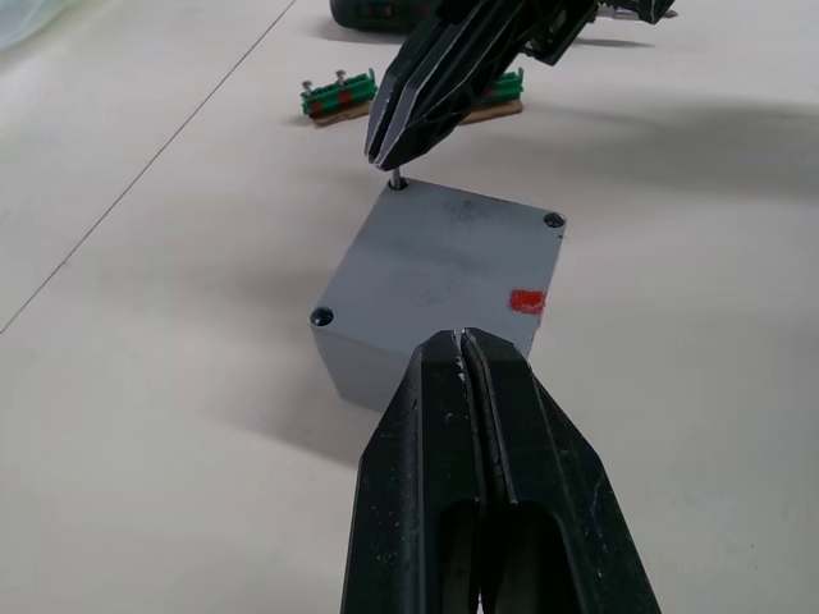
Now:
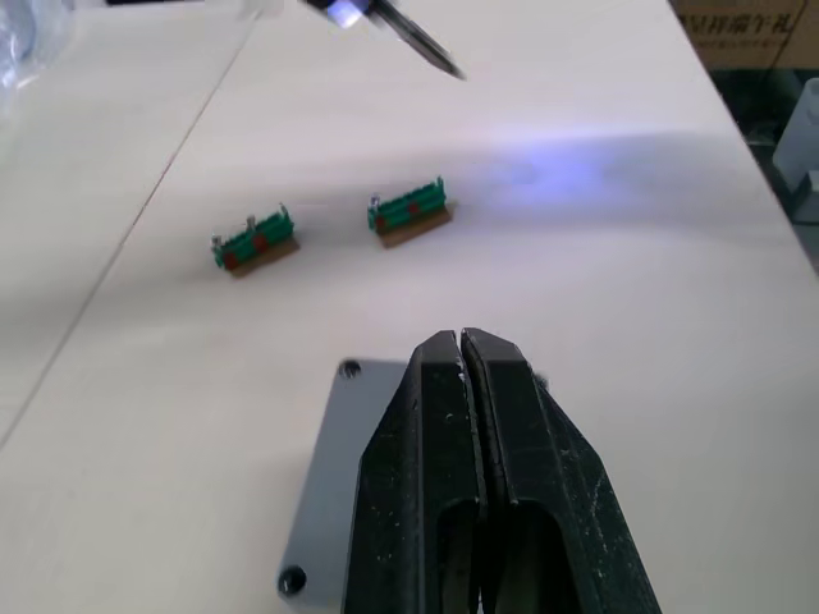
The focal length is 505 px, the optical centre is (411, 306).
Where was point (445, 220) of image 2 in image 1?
[518, 109]
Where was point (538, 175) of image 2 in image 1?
[617, 87]
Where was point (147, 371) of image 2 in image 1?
[228, 185]
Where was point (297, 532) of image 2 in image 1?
[334, 285]
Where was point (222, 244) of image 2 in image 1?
[311, 91]
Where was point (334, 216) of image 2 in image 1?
hidden
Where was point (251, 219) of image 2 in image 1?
[341, 73]
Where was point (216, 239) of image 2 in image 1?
[307, 85]
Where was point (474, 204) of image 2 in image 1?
[548, 101]
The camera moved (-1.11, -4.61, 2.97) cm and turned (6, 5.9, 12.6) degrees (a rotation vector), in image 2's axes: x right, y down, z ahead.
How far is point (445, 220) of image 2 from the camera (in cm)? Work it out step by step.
Same point in image 1: (518, 109)
Lens distortion: small
Without the rotation = (518, 109) rotated by (-6, -5.9, -12.6) degrees = (425, 157)
Disparity in y = 157 − 220 = -63 px
Pixels from centre = 157 − 306 = -149 px
Depth = (focal length × move down − pixels from centre × move ahead) / disparity = (505 × (-4.61) − (-149) × 2.97) / (-63) = (-2328.05 − (-442.53)) / (-63) = -1885.52 / (-63) = 29.9 cm
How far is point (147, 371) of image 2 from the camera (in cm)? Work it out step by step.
Same point in image 1: (228, 185)
Lens distortion: small
Without the rotation = (228, 185) rotated by (-6, -5.9, -12.6) degrees = (153, 285)
Disparity in y = 285 − 371 = -86 px
Pixels from centre = 285 − 306 = -21 px
Depth = (focal length × move down − pixels from centre × move ahead) / disparity = (505 × (-4.61) − (-21) × 2.97) / (-86) = (-2328.05 − (-62.37)) / (-86) = -2265.68 / (-86) = 26.3 cm
